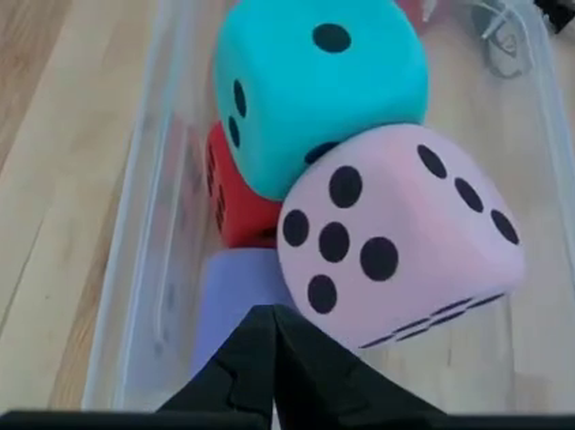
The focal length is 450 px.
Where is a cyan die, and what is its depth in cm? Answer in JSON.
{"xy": [320, 74], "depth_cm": 18.1}
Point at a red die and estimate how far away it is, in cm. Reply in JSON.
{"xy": [245, 211], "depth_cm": 25.1}
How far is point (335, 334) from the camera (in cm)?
19.0
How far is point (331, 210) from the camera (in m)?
0.185
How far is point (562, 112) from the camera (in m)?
0.388
